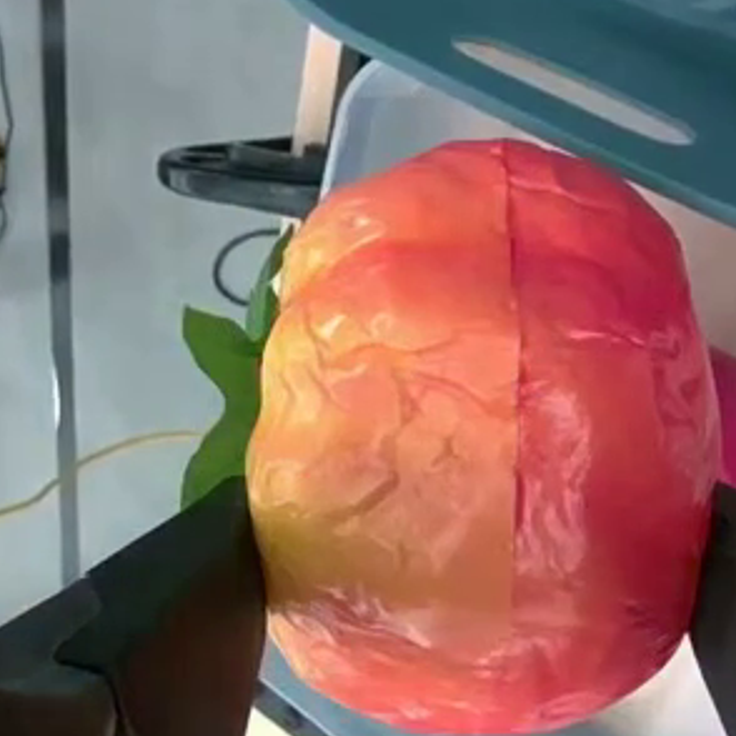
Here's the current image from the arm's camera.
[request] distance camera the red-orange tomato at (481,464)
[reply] Approximately 8.4 centimetres.
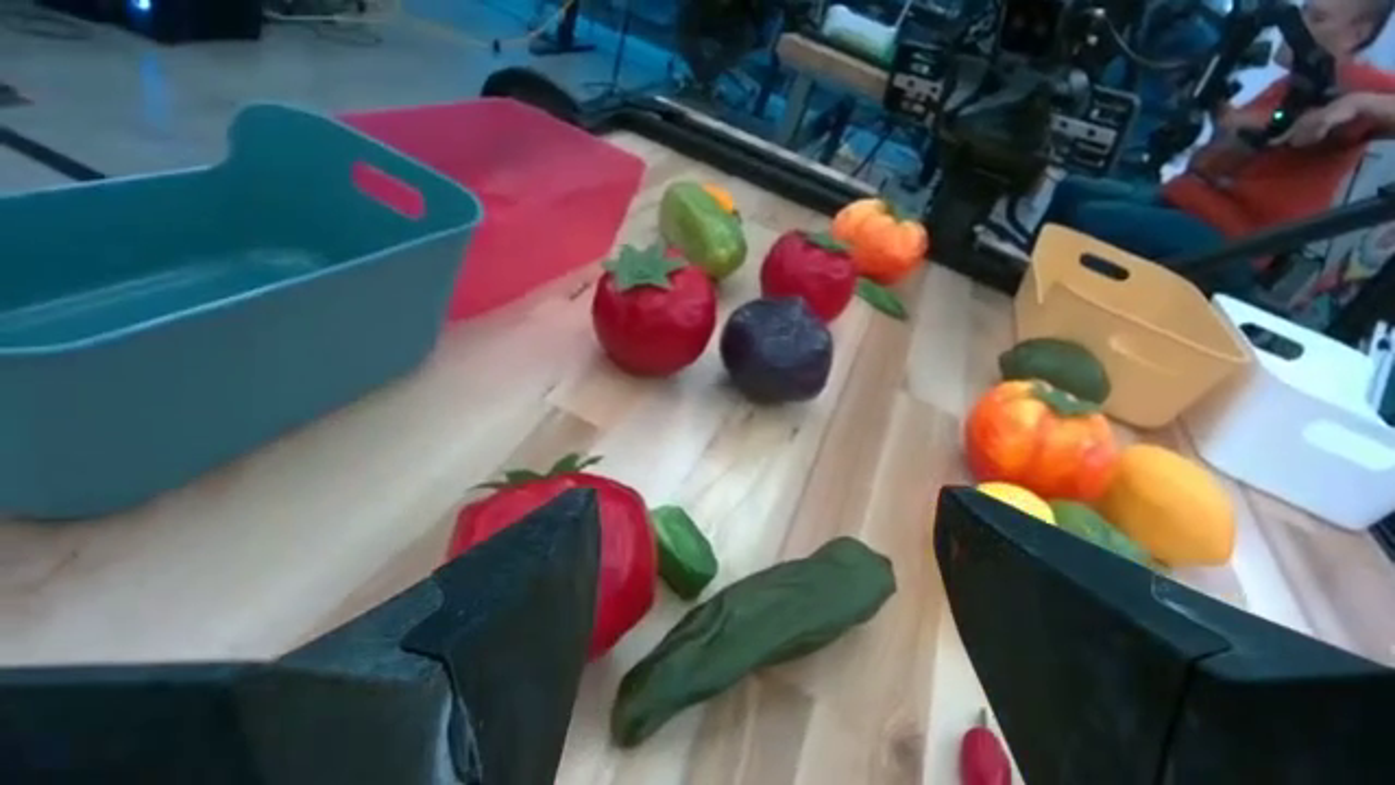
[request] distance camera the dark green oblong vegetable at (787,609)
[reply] Approximately 24.8 centimetres.
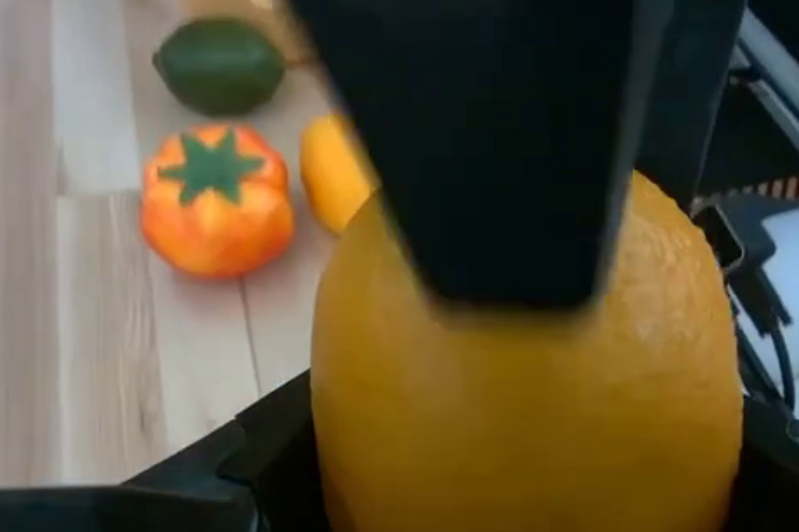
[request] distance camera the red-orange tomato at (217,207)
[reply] Approximately 26.3 centimetres.
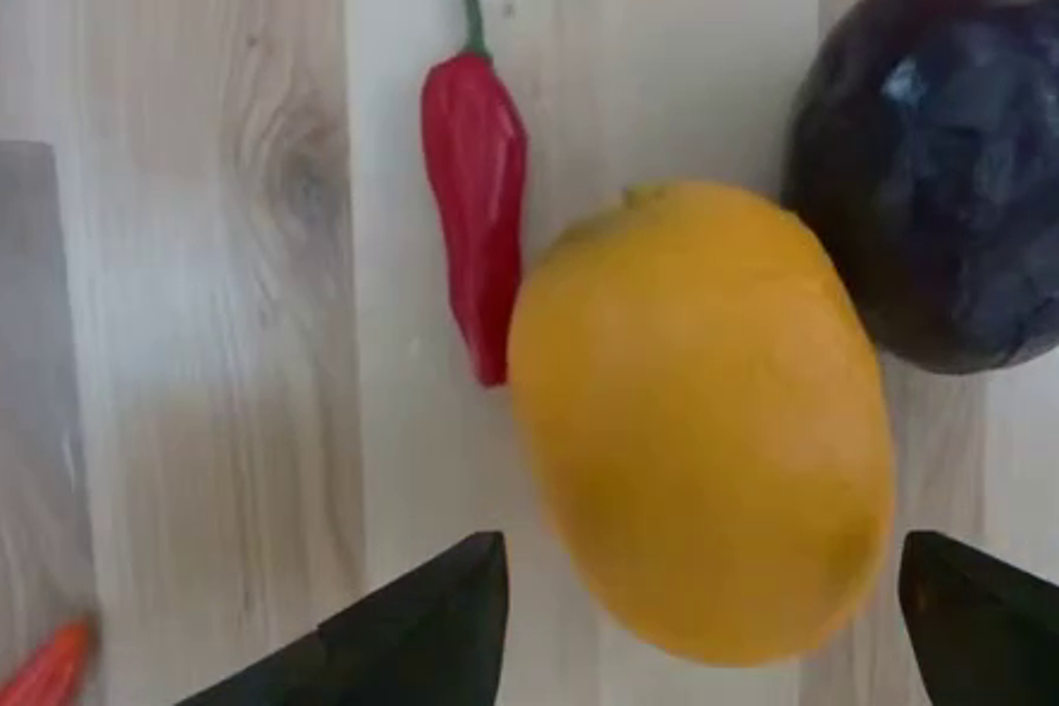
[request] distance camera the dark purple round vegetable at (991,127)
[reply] Approximately 10.7 centimetres.
